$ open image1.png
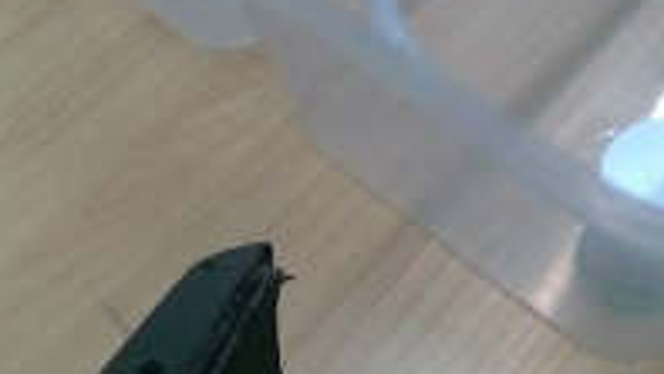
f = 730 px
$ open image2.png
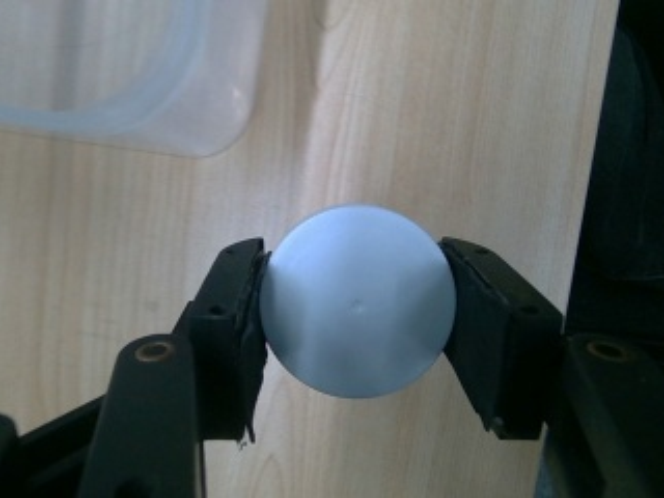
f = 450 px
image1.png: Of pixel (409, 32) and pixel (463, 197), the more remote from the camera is pixel (409, 32).
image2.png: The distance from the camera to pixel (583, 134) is 20.9 cm.
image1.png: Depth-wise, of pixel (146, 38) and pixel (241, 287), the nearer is pixel (241, 287).
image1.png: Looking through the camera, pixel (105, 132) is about 31.3 cm away.
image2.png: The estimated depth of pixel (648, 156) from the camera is 28.7 cm.
